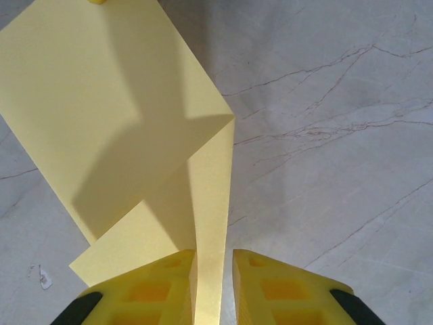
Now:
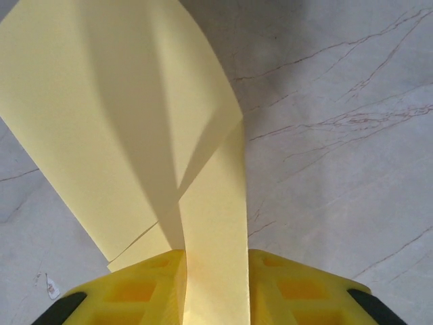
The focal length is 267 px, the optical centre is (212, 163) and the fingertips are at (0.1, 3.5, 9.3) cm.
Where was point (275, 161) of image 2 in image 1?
[247, 165]
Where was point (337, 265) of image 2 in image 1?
[297, 253]
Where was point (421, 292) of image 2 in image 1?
[363, 273]
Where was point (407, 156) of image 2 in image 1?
[351, 162]
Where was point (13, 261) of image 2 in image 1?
[7, 254]
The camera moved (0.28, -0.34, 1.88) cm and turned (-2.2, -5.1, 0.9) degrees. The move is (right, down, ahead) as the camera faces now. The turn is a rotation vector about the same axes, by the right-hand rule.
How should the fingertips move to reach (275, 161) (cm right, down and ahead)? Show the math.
Same point in image 1: (247, 165)
Lens distortion: small
Without the rotation = (247, 165) rotated by (2.2, 5.1, -0.9) degrees = (271, 154)
Disparity in y = 154 - 161 = -7 px, too small to triangulate
Estimated depth ≈ 10.4 cm
Right of the camera = (x - centre x) · depth / focal length = (275 - 212) · 10.4 / 267 = 2.5 cm
Down from the camera = (y - centre y) · depth / focal length = (161 - 163) · 10.4 / 267 = -0.1 cm
From the fingertips = (right, down, depth) - fingertips = (2.5, -0.1, 10.4) - (0.1, 3.5, 9.3) = (2.4, -3.6, 1.1) cm
Would closing now pinch that exact spot? no
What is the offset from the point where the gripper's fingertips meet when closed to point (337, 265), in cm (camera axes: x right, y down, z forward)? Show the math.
Same point in image 1: (297, 253)
Lens distortion: small
Without the rotation = (297, 253) rotated by (2.2, 5.1, -0.9) degrees = (324, 243)
Disparity in y = 243 - 265 = -22 px
Pixels from centre = 243 - 163 = 80 px
Depth = (focal length · move down - pixels from centre · move ahead) / disparity = (267 · (-0.34) - 80 · 1.88) / (-22) = (-90.78 - 150.4) / (-22) = -241.18 / (-22) = 11.0 cm
Right of the camera = (x - centre x) · depth / focal length = (337 - 212) · 11.0 / 267 = 5.1 cm
Down from the camera = (y - centre y) · depth / focal length = (265 - 163) · 11.0 / 267 = 4.2 cm
From the fingertips = (right, down, depth) - fingertips = (5.1, 4.2, 11.0) - (0.1, 3.5, 9.3) = (5.0, 0.7, 1.7) cm
Would closing now pinch that exact spot? no
